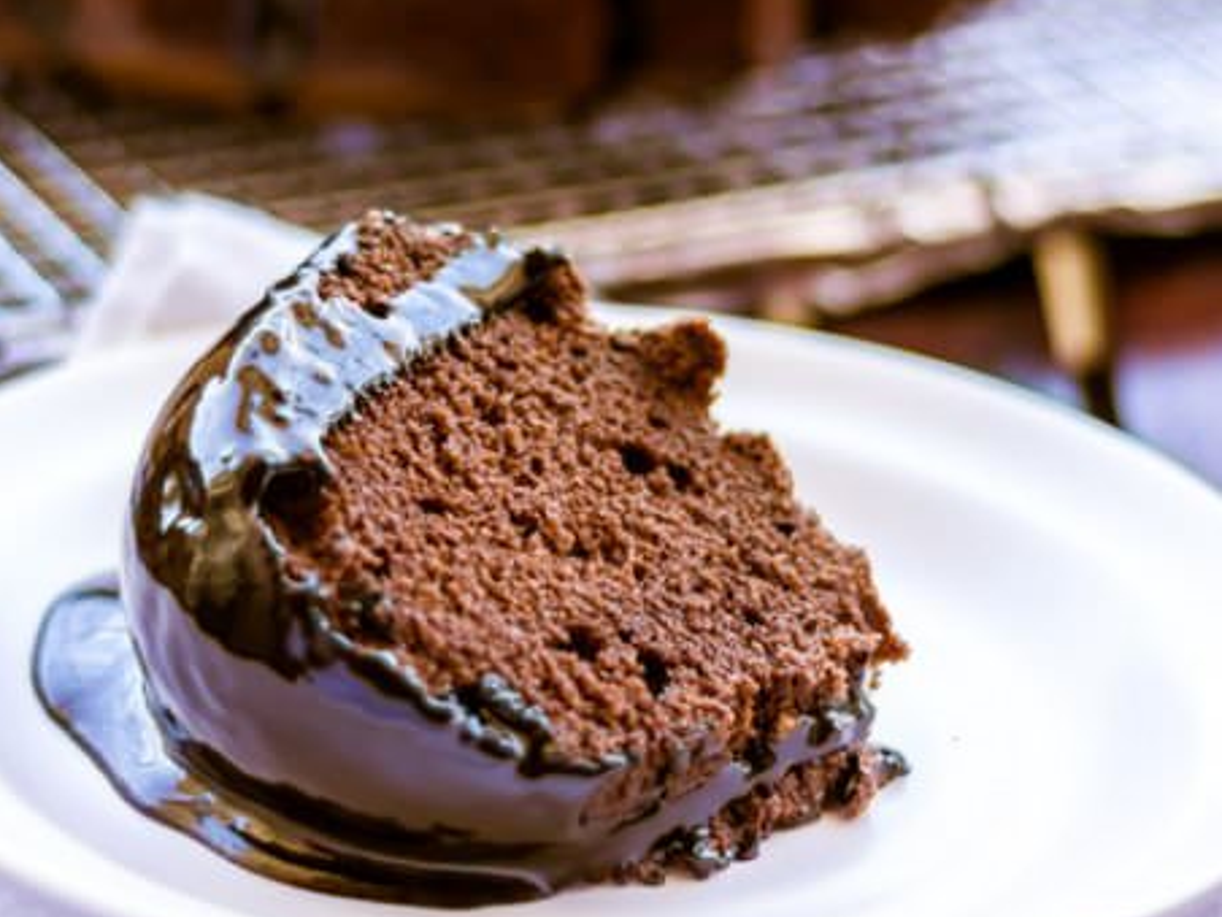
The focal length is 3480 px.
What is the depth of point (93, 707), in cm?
44.9
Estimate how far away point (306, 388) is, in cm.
43.1
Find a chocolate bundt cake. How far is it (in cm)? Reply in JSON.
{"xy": [469, 596], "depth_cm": 42.9}
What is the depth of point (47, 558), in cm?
48.5
